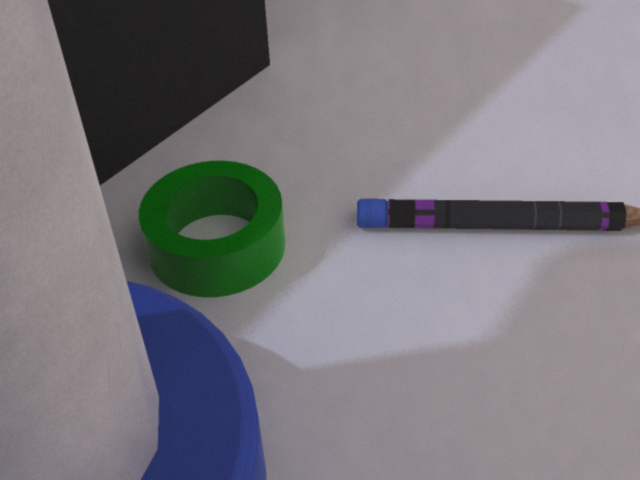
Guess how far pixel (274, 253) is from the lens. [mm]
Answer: Pixel (274, 253) is at a depth of 283 mm.
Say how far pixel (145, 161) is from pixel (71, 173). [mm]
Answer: The Euclidean distance from pixel (145, 161) to pixel (71, 173) measures 195 mm.
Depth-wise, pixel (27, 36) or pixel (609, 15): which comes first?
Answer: Looking at pixel (27, 36) and pixel (609, 15), what sits nearer the lens is pixel (27, 36).
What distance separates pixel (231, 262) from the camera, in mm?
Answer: The depth of pixel (231, 262) is 270 mm.
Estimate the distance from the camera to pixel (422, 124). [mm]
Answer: From the look of it, pixel (422, 124) is 343 mm from the camera.
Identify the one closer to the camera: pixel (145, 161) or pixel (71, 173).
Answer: In the comparison between pixel (145, 161) and pixel (71, 173), the closer to the camera is pixel (71, 173).
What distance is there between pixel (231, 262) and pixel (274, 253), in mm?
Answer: The segment joining pixel (231, 262) and pixel (274, 253) has a length of 19 mm.
